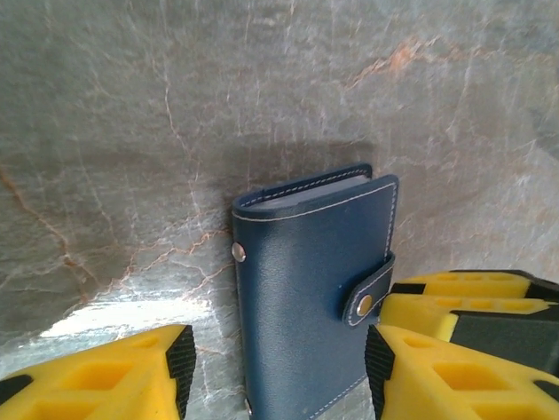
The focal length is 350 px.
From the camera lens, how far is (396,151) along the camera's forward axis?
0.557 ft

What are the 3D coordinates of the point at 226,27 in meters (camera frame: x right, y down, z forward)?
(-0.015, -0.053, 0.102)

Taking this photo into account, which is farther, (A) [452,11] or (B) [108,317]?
(A) [452,11]

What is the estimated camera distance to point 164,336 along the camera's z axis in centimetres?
8.1

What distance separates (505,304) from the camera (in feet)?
0.46

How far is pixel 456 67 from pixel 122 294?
0.19 metres

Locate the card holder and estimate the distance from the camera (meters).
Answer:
(305, 299), 0.129 meters

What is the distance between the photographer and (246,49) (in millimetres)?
107

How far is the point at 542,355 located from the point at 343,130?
0.11m

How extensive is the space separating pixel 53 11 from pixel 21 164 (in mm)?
35

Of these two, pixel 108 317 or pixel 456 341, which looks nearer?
pixel 108 317

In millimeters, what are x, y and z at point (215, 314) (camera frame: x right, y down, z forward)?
(-24, 39, 130)

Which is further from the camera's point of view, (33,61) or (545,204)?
(545,204)

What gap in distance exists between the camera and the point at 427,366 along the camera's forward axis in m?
0.07

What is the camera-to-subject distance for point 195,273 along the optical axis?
11.9cm

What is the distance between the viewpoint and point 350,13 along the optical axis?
5.05 inches

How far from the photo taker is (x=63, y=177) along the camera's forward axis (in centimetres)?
8.7

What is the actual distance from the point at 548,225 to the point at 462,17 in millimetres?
312
